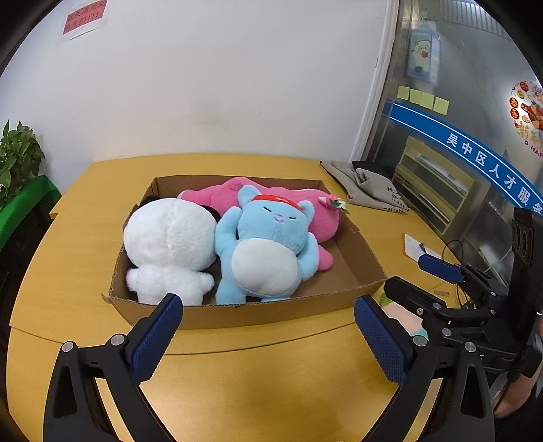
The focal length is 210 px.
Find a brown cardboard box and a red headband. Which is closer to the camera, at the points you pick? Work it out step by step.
Brown cardboard box: at (357, 273), depth ≈ 41.4 cm
Red headband: at (276, 198), depth ≈ 33.3 cm
Depths: 33.3 < 41.4
Answer: red headband
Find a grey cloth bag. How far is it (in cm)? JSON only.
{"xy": [370, 189], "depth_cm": 70.2}
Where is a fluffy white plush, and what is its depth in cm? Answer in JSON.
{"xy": [170, 234], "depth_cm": 26.6}
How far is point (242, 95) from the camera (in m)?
0.702
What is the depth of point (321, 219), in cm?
41.9
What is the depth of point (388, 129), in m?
0.881
